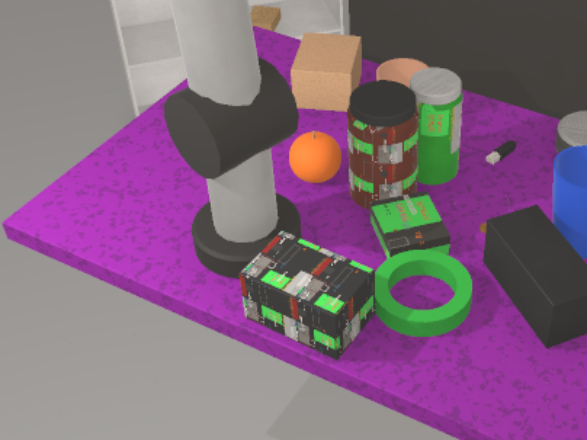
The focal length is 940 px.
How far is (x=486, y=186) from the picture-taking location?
46.28 inches

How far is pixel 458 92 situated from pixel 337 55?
25.4 cm

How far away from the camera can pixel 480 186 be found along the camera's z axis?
1.176 m

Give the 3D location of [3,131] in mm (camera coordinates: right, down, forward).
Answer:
(-830, -257, 2859)

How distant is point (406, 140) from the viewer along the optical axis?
108.0 centimetres

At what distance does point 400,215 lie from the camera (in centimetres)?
110.2

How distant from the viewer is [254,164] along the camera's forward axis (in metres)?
1.011

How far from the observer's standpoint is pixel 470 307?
101.9 cm

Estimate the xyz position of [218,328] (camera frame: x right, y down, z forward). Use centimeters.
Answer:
(-8.1, 12.0, 106.1)

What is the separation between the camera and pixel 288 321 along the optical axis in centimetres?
99.5

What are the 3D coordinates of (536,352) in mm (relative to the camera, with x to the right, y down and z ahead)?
(255, 140, 973)

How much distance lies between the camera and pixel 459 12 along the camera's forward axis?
1629mm

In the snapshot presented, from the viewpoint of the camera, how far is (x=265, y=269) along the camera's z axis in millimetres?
996
